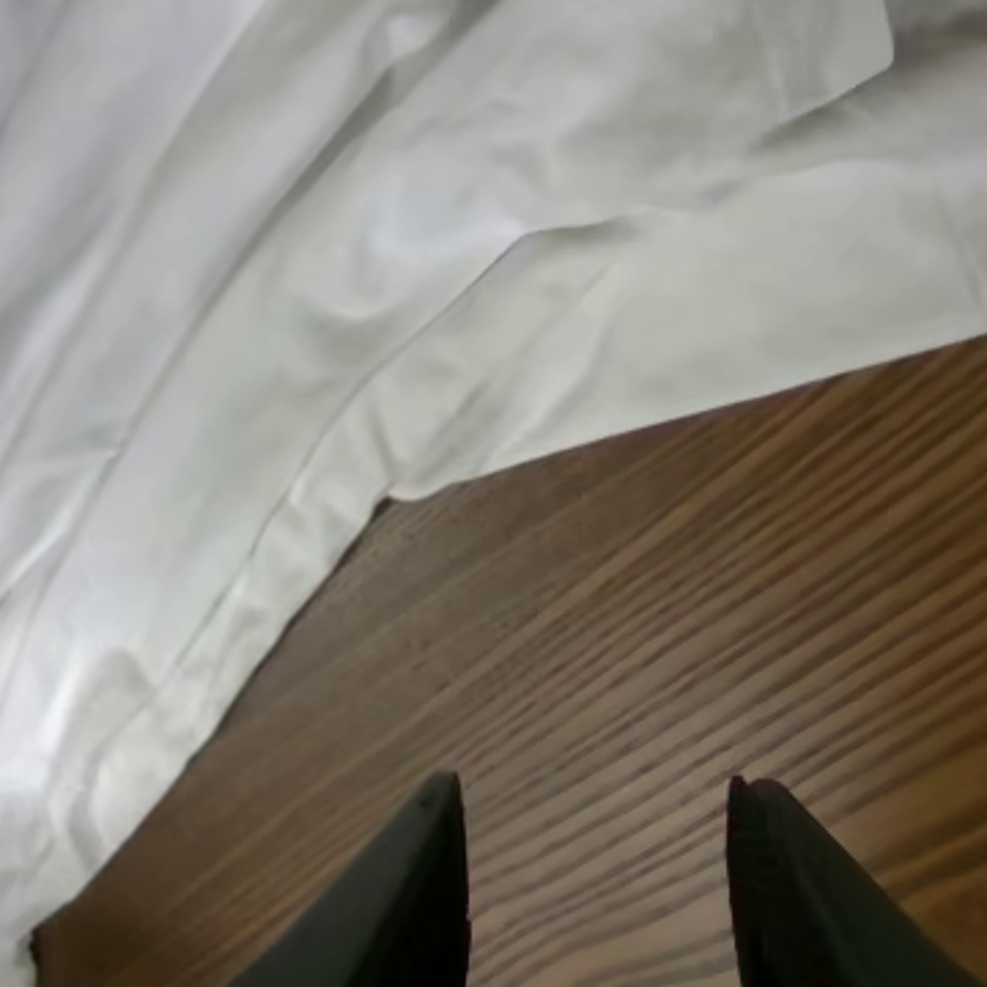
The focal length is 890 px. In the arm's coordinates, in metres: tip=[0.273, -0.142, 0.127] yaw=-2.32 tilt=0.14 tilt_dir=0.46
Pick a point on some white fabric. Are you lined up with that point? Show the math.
White fabric: pixel (256, 259)
Spot straight below the gripper: (693, 426)
Offset right in the picture: about -0.111 m
Offset up in the picture: about 0.039 m
Picture right, in the arm's axes = (cos(yaw), sin(yaw)) = (cos(-2.32), sin(-2.32)) = (-0.681, -0.732)
Picture up, in the arm's axes = (-sin(yaw), cos(yaw)) = (0.732, -0.681)
Move = offset right * picture right + offset up * picture up = -0.111 * (-0.681, -0.732) + 0.039 * (0.732, -0.681) = (0.104, 0.055) m
Goal = tip + move = (0.273, -0.142) + (0.104, 0.055) = (0.377, -0.087) m
Distance to move = sqrt(0.104^2 + 0.055^2) = 0.118 m
Lined up (within 0.02 m)? 0.118 >= 0.02, so no
